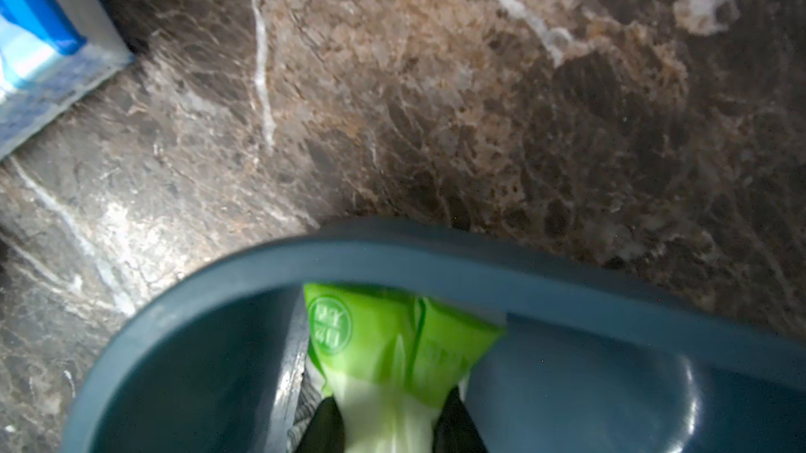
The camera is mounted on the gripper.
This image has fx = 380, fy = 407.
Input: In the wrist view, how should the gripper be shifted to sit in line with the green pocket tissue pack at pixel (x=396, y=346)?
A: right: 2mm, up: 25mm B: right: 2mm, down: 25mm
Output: A
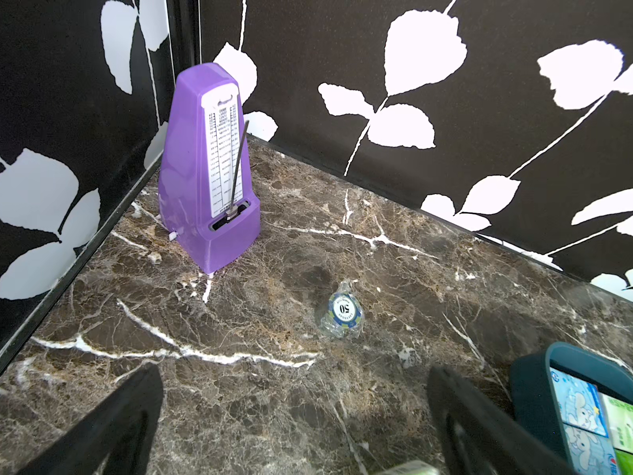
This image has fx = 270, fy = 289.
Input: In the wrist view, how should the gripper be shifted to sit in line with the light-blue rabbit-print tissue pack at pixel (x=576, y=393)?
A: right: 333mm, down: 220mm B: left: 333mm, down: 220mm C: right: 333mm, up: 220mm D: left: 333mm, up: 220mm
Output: A
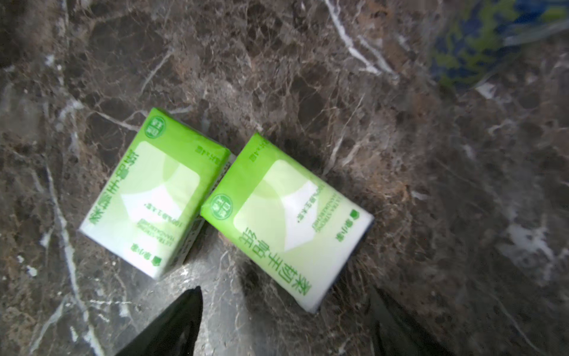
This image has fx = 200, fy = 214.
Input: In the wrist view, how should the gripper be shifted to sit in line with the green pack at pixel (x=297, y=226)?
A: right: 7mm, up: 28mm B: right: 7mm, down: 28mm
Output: A
